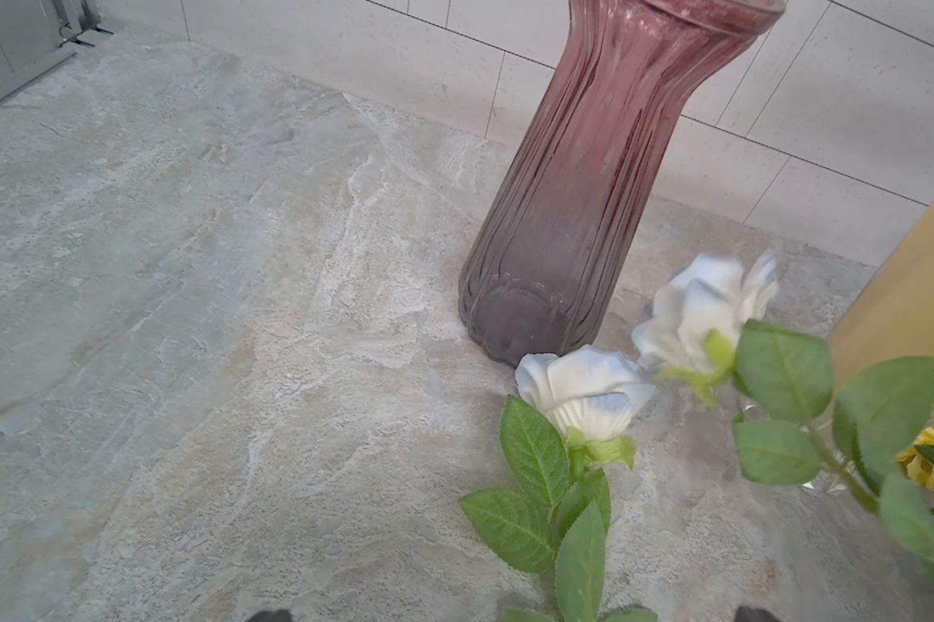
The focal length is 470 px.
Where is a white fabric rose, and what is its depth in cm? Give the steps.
Location: (587, 388)
Opposite edges: (539, 354), (629, 423)
Size in the image = √((629 - 539)² + (423 - 354)²) = 113 px
Physical size ≈ 6.2 cm
Distance from the camera = focal length · physical size / size in the image = 470 · 6.2 / 113 = 25.8 cm
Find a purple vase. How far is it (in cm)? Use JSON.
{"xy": [671, 7], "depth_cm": 16.8}
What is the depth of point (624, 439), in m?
0.268
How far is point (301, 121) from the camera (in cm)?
41.2
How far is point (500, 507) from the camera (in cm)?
23.1
